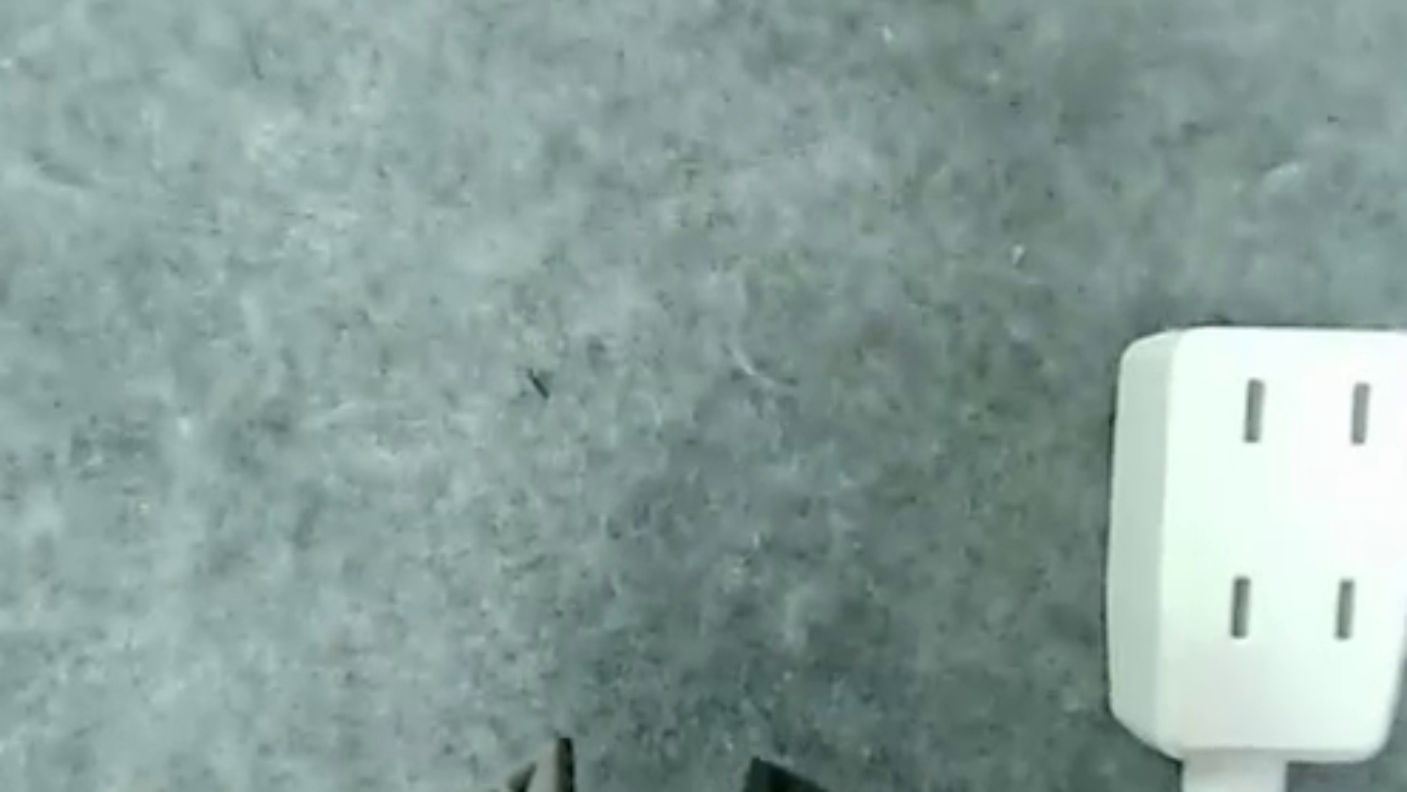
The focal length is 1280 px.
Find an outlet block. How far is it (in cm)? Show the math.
Pixel: (1272, 543)
Opposite edges: (1252, 757), (1276, 326)
Size in pixels = √((1276 - 1252)² + (757 - 326)²) = 432 px
True size ≈ 4.4 cm
Depth = focal length × true size / size in pixels = 1280 × 4.4 / 432 = 13.0 cm
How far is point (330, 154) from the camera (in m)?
0.148
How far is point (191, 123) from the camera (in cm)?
14.8
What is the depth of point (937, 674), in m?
0.148
